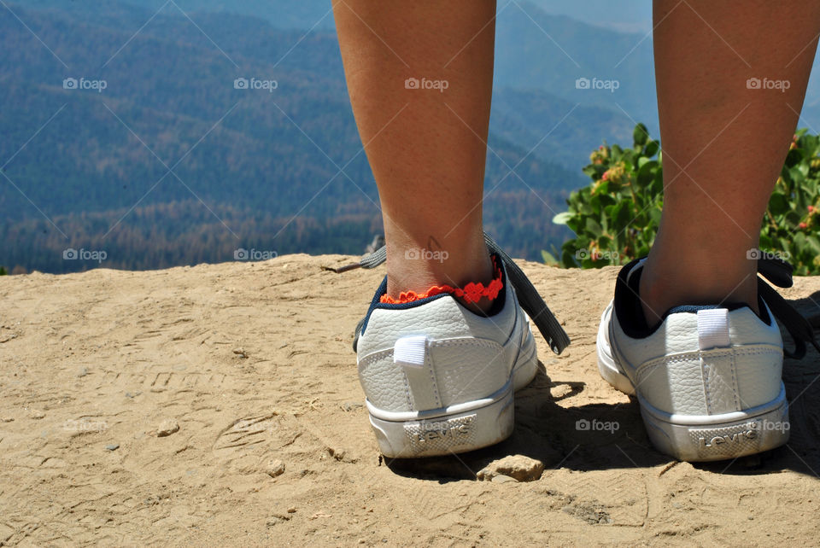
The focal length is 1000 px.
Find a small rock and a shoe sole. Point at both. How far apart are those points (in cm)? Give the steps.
Small rock: pixel (513, 469), depth ≈ 50.3 cm
Shoe sole: pixel (702, 427), depth ≈ 50.5 cm
Offset across the image ≈ 9.7 cm
Depth offset = 50.5 − 50.3 = 0.2 cm
Total distance = √(offset across the image² + depth offset²) = √(9.7² + 0.2²) = 9.7 cm
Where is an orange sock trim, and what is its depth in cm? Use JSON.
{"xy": [459, 293], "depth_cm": 52.0}
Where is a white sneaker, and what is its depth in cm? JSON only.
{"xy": [448, 370], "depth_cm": 51.1}
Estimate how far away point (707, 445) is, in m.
0.51
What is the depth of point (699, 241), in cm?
51.7
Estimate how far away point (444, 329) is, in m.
0.51
